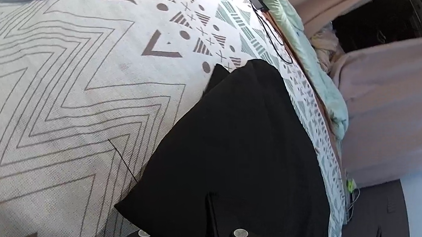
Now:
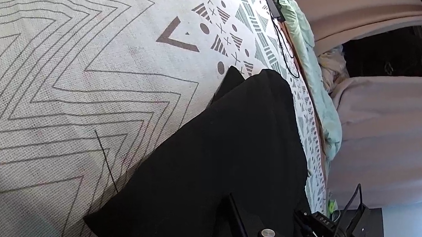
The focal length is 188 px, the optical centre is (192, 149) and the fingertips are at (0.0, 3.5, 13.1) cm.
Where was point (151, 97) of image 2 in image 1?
[144, 102]
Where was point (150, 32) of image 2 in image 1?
[135, 49]
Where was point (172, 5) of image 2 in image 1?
[150, 20]
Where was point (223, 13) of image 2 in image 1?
[203, 16]
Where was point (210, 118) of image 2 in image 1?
[201, 113]
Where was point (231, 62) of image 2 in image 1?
[217, 60]
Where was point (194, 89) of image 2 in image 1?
[182, 90]
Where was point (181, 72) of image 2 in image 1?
[168, 78]
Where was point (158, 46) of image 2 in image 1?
[144, 59]
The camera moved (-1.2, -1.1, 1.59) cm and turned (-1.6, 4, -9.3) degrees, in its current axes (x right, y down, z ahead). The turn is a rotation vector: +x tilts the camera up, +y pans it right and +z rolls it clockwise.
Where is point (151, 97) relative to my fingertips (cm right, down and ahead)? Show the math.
Same point in image 1: (144, 102)
Lens distortion: small
With the camera's turn undone = (144, 102) rotated by (1.6, -4, 9.3) degrees = (138, 87)
Disparity in x = 138 - 151 = -13 px
Pixels from centre = 138 - 192 = -54 px
Depth = (focal length × move right - pixels from centre × move ahead) / disparity = (188 × (-1.2) - (-54) × 1.59) / (-13) = (-225.6 - (-85.86)) / (-13) = -139.74 / (-13) = 10.7 cm
Right of the camera ≈ -2.5 cm
Down from the camera ≈ -3.1 cm
Offset = (right, down, depth) - fingertips = (-2.5, -3.1, 10.7) - (0.0, 3.5, 13.1) = (-2.5, -6.6, -2.4) cm
Between the fingers? no
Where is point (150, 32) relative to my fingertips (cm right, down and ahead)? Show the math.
Same point in image 1: (135, 49)
Lens distortion: noticeable, but triangulation still works here
With the camera's turn undone = (135, 49) rotated by (1.6, -4, 9.3) degrees = (138, 31)
Disparity in x = 138 - 150 = -12 px
Pixels from centre = 138 - 192 = -54 px
Depth = (focal length × move right - pixels from centre × move ahead) / disparity = (188 × (-1.2) - (-54) × 1.59) / (-12) = (-225.6 - (-85.86)) / (-12) = -139.74 / (-12) = 11.6 cm
Right of the camera ≈ -3.1 cm
Down from the camera ≈ -8.5 cm
Offset = (right, down, depth) - fingertips = (-3.1, -8.5, 11.6) - (0.0, 3.5, 13.1) = (-3.1, -12.0, -1.5) cm
Between the fingers? no
